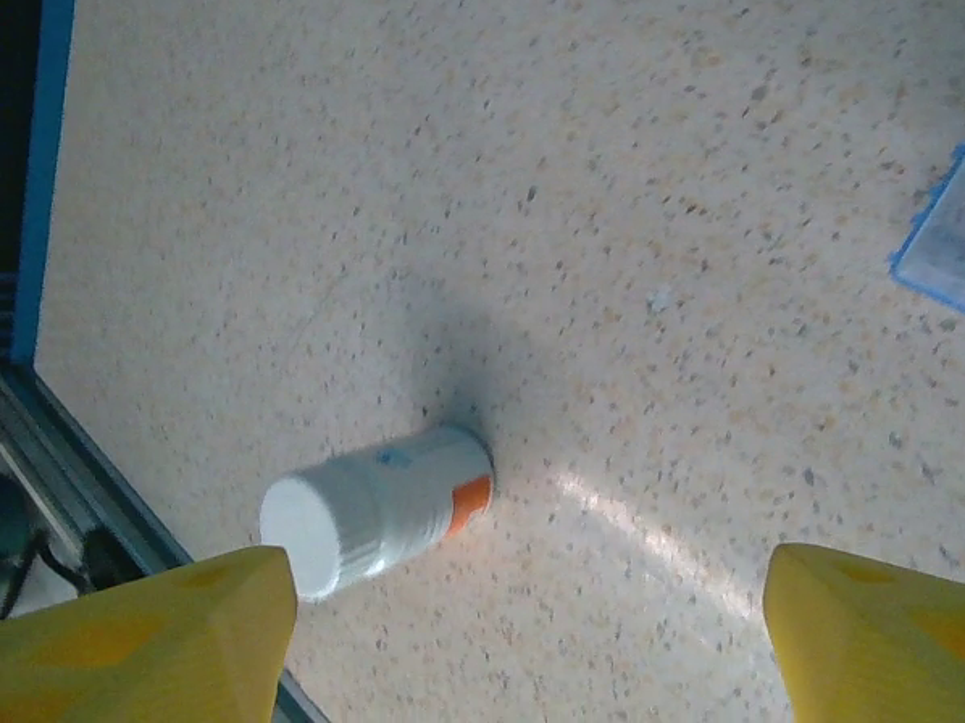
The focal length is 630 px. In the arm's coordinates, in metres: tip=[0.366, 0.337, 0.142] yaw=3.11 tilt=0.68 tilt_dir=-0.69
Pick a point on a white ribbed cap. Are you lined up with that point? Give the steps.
White ribbed cap: at (325, 520)
Going straight down, the gripper lands at: (746, 428)
Offset right in the picture ≈ -0.105 m
Offset up in the picture ≈ -0.025 m
Picture right, in the arm's axes = (cos(yaw), sin(yaw)) = (cos(3.11), sin(3.11)) = (-1.000, 0.032)
Picture up, in the arm's axes = (-sin(yaw), cos(yaw)) = (-0.032, -1.000)
Move = offset right × picture right + offset up × picture up = -0.105 × (-1.000, 0.032) + (-0.025) × (-0.032, -1.000) = (0.106, 0.022) m
Target = tip + move = (0.366, 0.337) + (0.106, 0.022) = (0.472, 0.359) m
Distance to move = √(0.106² + 0.022²) = 0.108 m
Lined up (within 0.02 m)? 0.108 ≥ 0.02, so no
